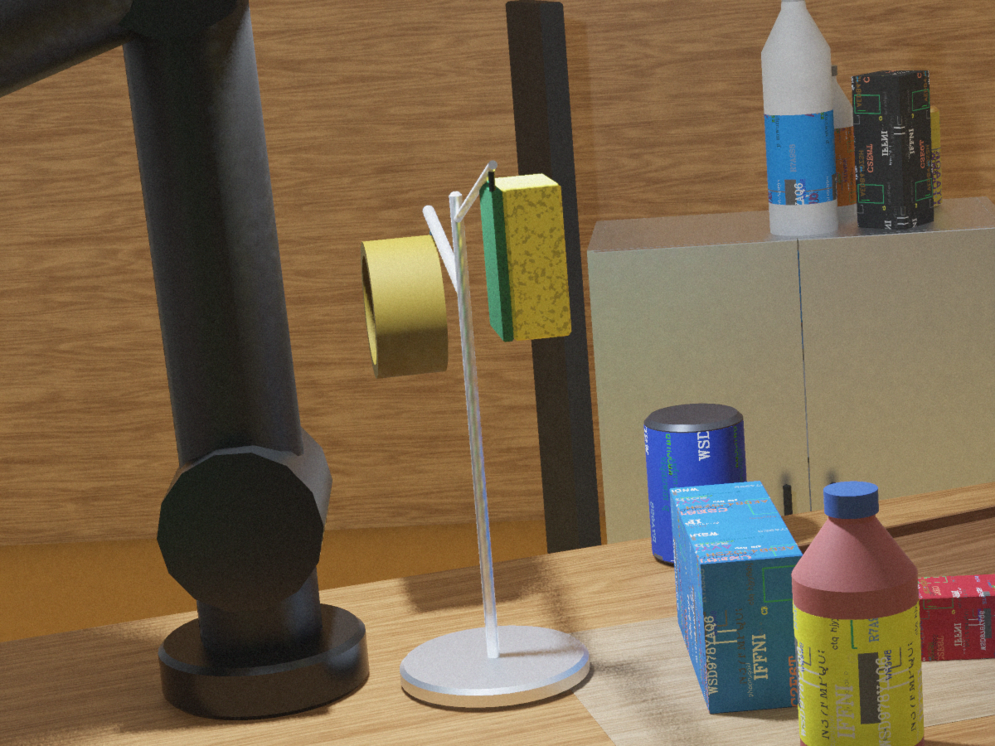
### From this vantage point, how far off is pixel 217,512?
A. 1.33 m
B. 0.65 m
A

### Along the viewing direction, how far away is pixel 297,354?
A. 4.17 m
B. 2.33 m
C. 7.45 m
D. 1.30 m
A

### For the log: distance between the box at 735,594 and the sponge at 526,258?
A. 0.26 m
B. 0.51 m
A

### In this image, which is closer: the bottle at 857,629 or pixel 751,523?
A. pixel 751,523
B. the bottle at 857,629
B

